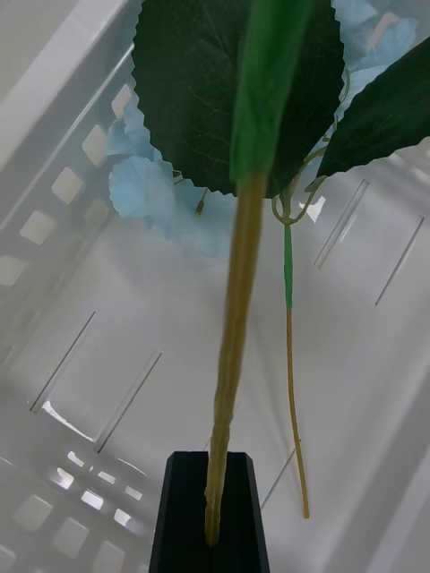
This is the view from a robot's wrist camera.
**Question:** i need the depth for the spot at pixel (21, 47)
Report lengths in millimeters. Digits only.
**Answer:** 246

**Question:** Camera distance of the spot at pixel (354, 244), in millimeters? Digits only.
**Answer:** 243

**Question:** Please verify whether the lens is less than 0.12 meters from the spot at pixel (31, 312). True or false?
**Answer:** false

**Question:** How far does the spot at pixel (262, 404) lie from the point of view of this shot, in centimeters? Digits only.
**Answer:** 23.0

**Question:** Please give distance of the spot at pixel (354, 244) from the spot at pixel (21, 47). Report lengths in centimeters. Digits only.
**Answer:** 27.3

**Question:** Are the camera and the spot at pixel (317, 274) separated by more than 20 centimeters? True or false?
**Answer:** true

